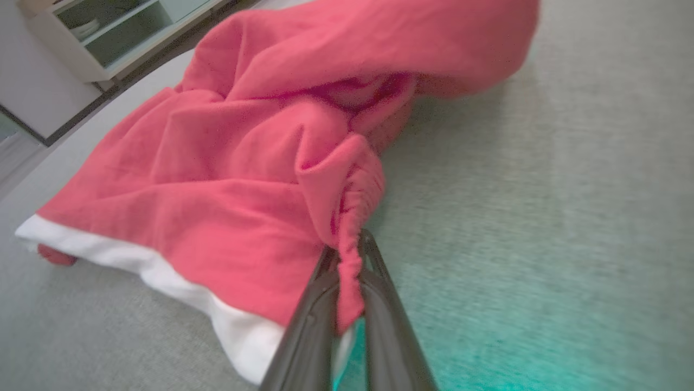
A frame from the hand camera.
Prompt: In this image, which is closer: the spot at (585, 201) or the spot at (188, 28)?
Options: the spot at (188, 28) | the spot at (585, 201)
Response: the spot at (585, 201)

Prompt: Am I right that the spot at (168, 123) is closer to the camera than the spot at (640, 338), or not?
Options: No | Yes
Response: No

Prompt: which of the spot at (238, 132) and the spot at (312, 234) does the camera see from farther away
Options: the spot at (312, 234) | the spot at (238, 132)
Response: the spot at (238, 132)

Prompt: camera to the spot at (531, 334) distance pls
Options: 0.046 metres | 0.079 metres
Response: 0.079 metres

Prompt: Could you tell me how far apart the spot at (168, 123) and the spot at (312, 234) really are?
Options: 0.920 metres | 0.201 metres | 0.430 metres | 0.094 metres
Response: 0.094 metres

